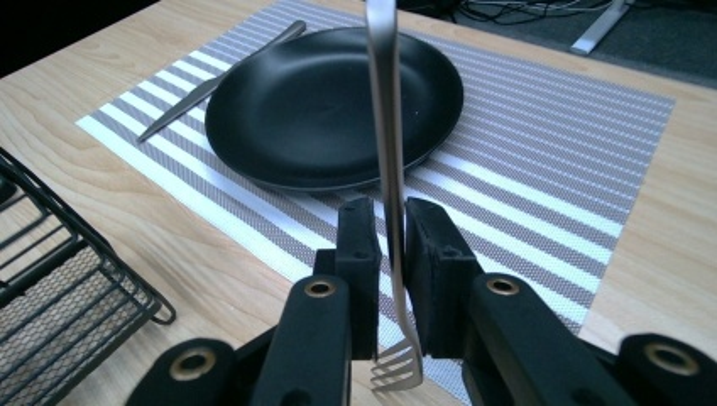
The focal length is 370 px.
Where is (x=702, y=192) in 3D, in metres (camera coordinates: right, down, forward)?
(0.230, -0.007, 0.244)

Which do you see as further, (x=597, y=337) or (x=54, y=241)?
(x=54, y=241)

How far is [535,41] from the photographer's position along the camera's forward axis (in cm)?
146.0

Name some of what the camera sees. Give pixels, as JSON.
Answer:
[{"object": "silver fork", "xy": [389, 178]}]

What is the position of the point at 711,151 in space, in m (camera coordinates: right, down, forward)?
(0.254, -0.037, 0.263)

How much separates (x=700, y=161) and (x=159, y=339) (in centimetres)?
38.0

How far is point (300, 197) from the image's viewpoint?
0.898 ft

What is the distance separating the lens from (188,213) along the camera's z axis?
27.4 cm

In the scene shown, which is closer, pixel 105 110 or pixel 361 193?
pixel 361 193

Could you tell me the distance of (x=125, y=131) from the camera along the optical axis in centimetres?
34.3

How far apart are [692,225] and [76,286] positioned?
1.279 feet

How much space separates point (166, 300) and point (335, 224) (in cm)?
11.4

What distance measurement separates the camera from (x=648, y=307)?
203 millimetres

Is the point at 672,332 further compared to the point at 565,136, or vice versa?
the point at 565,136

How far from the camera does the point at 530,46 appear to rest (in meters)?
0.36

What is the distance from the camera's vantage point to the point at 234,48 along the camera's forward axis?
1.365 feet

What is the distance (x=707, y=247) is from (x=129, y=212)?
1.285 feet

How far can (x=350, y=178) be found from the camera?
0.819ft
